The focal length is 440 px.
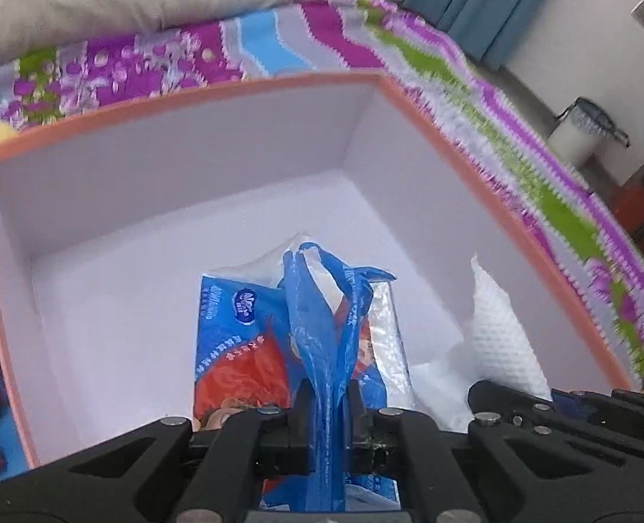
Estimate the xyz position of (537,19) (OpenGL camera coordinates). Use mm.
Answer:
(1036, 1204, -1739)

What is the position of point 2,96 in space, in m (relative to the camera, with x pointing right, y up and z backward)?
(-0.334, 0.178, -0.350)

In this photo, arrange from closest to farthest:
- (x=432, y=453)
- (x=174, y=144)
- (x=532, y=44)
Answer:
(x=432, y=453), (x=174, y=144), (x=532, y=44)

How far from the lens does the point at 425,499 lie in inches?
2.45

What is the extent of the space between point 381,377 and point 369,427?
51 millimetres

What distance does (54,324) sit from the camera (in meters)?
0.270

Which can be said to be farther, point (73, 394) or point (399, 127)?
point (399, 127)

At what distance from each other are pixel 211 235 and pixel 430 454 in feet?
0.966

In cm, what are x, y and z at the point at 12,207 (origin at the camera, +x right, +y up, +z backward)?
(-20.0, 3.8, -23.4)

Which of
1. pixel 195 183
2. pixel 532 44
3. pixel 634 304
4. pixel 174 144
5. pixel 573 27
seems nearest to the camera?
pixel 174 144

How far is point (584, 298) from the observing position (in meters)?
0.433

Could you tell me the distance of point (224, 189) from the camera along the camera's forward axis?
1.175 ft

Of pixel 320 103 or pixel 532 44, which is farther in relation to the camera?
pixel 532 44

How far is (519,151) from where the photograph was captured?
567 millimetres

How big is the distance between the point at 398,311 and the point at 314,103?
0.179m

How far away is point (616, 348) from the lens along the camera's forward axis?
1.375ft

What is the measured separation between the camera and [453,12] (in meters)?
1.897

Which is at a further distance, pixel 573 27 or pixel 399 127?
pixel 573 27

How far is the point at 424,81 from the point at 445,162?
0.322m

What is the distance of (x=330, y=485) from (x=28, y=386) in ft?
0.506

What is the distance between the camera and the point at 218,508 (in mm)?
61

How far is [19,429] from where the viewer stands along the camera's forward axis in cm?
13.4

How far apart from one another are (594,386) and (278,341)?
8.85 inches
